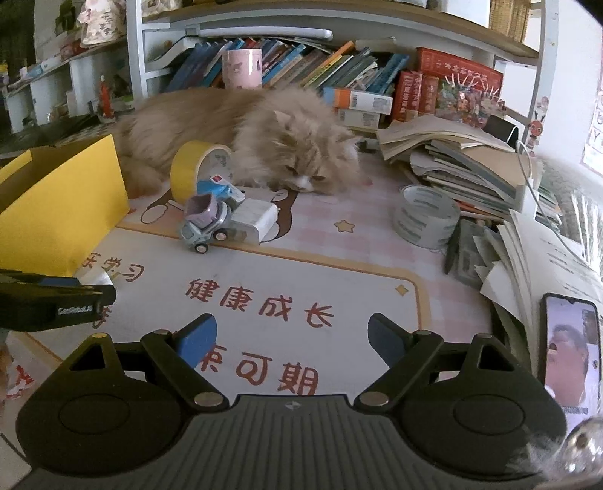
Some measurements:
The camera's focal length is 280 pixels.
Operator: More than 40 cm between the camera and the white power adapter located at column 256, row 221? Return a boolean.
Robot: False
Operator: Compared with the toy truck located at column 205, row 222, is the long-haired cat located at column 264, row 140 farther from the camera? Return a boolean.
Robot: True
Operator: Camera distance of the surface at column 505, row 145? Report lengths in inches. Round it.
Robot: Around 14 in
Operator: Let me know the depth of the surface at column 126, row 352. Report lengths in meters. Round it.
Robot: Around 0.07 m
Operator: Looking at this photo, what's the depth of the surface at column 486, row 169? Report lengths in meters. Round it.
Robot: Around 0.32 m
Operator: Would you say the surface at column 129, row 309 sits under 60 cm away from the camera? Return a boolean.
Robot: True
